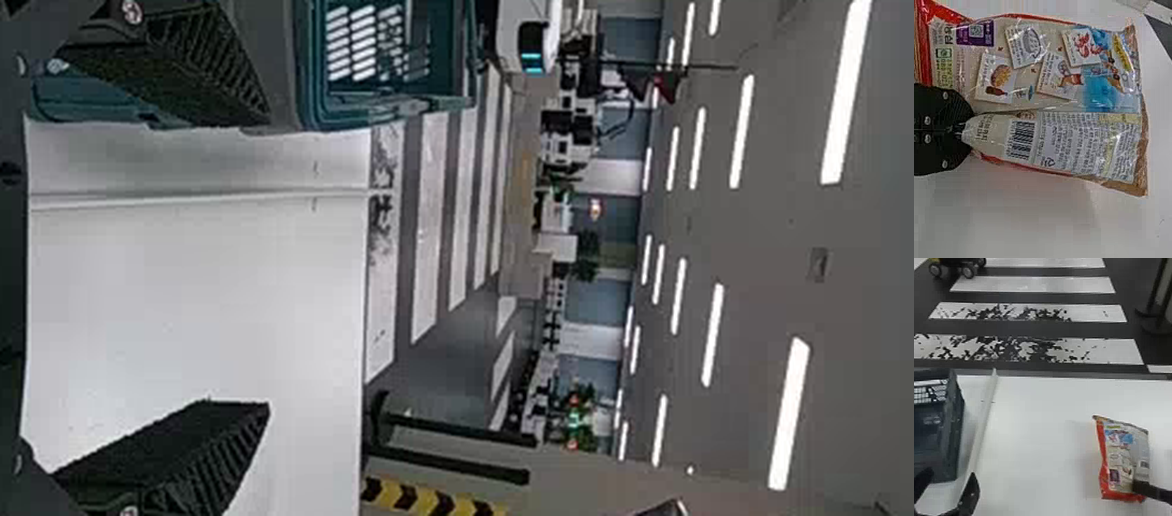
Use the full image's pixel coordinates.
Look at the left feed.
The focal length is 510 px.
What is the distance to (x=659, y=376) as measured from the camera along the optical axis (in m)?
8.887

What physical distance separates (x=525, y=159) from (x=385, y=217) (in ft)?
16.191

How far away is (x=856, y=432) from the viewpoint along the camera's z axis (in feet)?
9.665

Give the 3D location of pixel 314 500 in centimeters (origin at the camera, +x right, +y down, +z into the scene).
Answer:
(-16.8, 28.9, 60.1)

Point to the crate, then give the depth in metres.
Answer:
[382,112], 0.293 metres

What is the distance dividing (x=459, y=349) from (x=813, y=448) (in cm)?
279.0

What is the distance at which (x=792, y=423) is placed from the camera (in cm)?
372.8

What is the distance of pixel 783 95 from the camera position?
186.62 inches

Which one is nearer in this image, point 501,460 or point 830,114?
point 501,460

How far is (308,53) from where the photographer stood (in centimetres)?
21.7

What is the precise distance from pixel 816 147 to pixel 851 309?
1423 millimetres

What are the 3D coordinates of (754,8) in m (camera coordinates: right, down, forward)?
(3.432, -2.894, 5.898)

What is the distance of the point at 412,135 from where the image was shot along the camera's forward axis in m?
2.987

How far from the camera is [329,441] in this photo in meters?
0.624

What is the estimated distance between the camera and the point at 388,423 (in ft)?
9.579

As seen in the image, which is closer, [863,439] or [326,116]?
[326,116]

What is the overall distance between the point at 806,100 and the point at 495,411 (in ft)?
18.099

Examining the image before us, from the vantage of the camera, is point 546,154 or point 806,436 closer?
point 806,436
